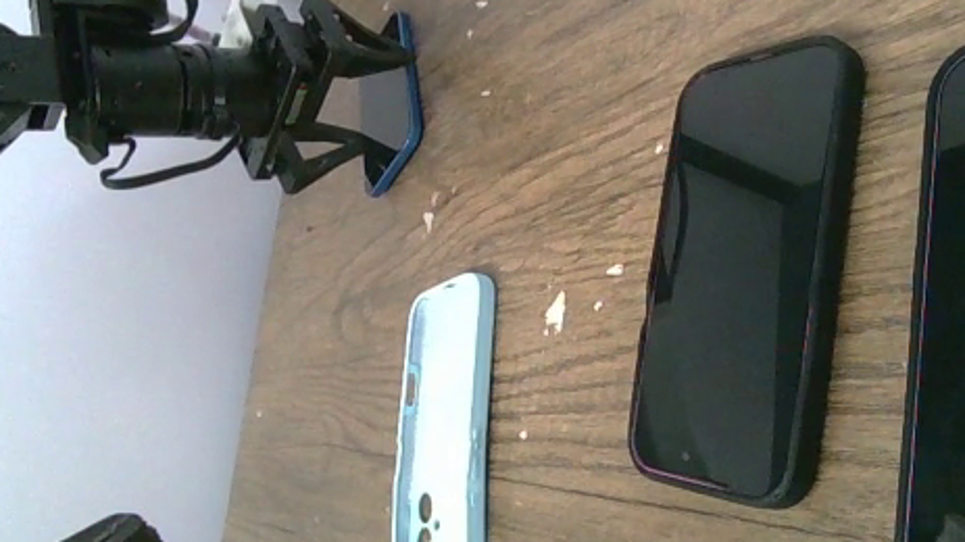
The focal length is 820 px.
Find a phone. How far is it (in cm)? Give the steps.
Position in the image: (759, 159)
Edge pixels: (718, 494), (771, 50)
Span in pixels = √((771 − 718)² + (494 − 50)²) = 447 px
True span ≈ 14.9 cm
Distance = focal length × true span ÷ span in pixels = 820 × 14.9 ÷ 447 = 27.3 cm
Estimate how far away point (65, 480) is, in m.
0.731
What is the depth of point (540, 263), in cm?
39.0
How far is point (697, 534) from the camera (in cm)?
27.6
